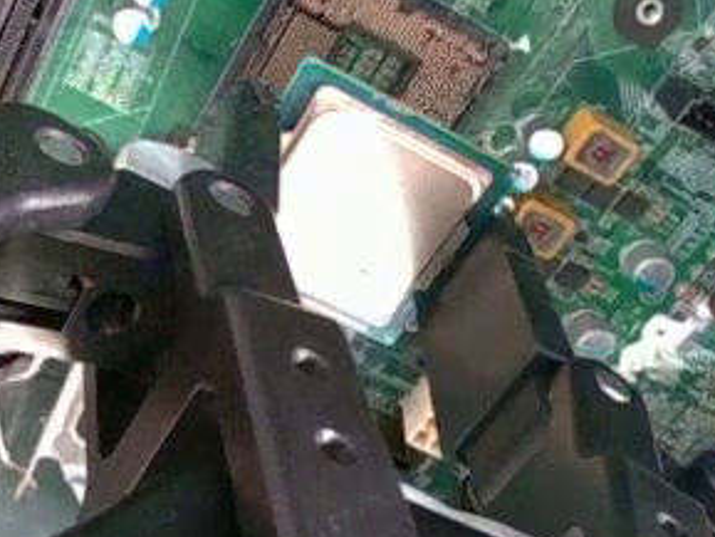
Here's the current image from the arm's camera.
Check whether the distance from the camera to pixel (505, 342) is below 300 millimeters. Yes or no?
Yes.
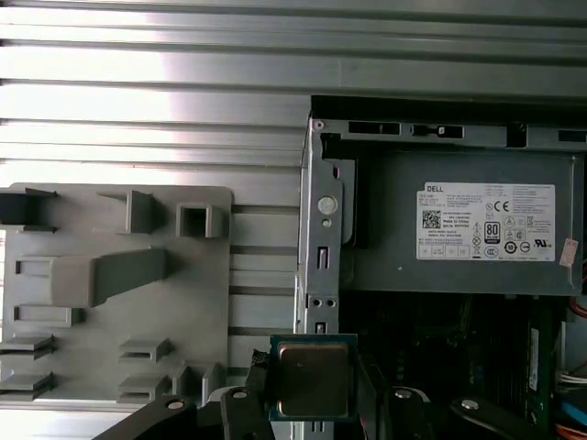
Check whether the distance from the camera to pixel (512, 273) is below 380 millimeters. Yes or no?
Yes.
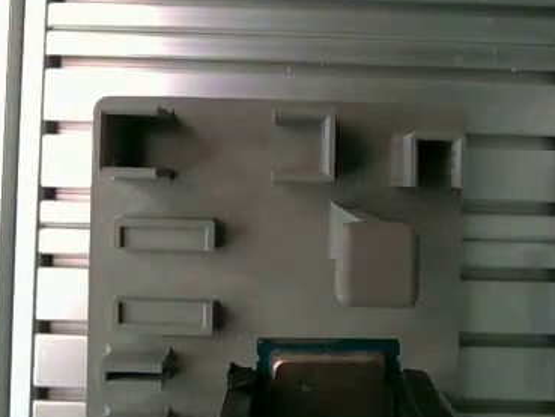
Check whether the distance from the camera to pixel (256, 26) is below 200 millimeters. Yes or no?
No.
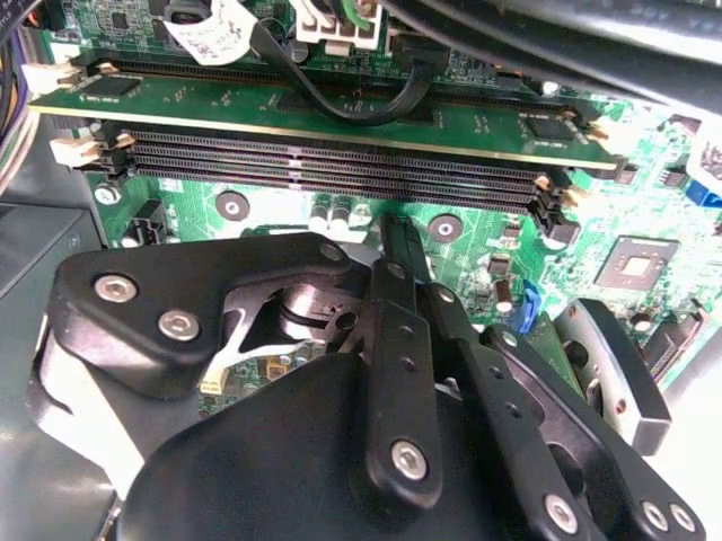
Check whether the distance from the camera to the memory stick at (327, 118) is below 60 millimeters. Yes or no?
No.
